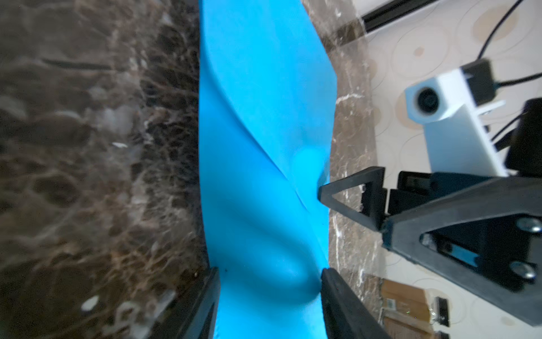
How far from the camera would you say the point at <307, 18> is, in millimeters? 194mm.
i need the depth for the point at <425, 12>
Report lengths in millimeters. 415mm.
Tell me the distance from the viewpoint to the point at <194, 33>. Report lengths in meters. 0.10m.
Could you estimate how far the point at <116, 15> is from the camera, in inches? 3in.
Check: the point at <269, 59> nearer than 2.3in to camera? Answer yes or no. No.
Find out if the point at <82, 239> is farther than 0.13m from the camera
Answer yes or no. No.
